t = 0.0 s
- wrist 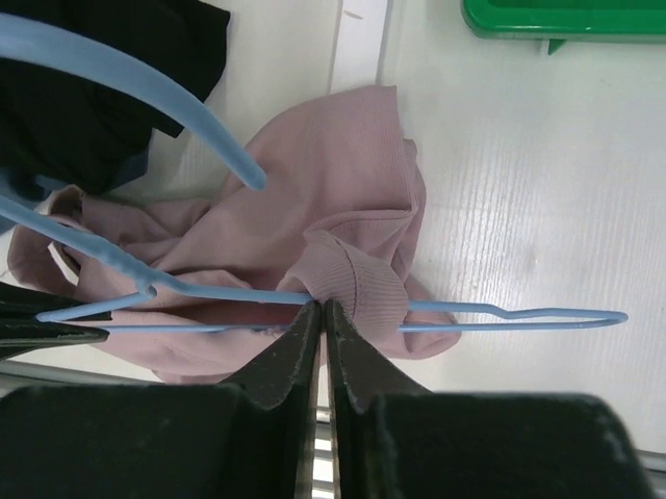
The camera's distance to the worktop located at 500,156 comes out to 0.281 meters.
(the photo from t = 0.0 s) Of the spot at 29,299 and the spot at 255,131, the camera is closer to the spot at 29,299.
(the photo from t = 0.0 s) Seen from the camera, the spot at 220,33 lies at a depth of 0.285 meters.
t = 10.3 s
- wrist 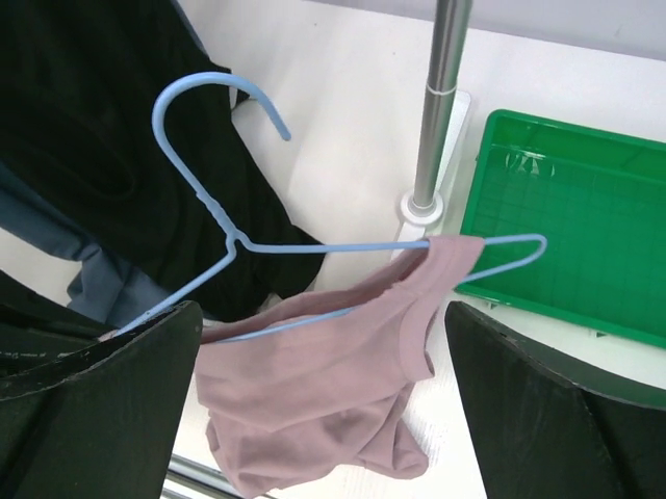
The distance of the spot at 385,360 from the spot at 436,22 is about 0.273 meters.
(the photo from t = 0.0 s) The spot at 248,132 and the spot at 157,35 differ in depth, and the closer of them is the spot at 157,35.
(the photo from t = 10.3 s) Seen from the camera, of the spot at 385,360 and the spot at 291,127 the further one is the spot at 291,127.
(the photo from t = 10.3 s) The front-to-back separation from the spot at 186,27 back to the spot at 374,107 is 0.168 meters.
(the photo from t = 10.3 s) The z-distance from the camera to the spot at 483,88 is 0.598 meters.
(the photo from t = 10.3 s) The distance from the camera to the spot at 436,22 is 0.257 meters.
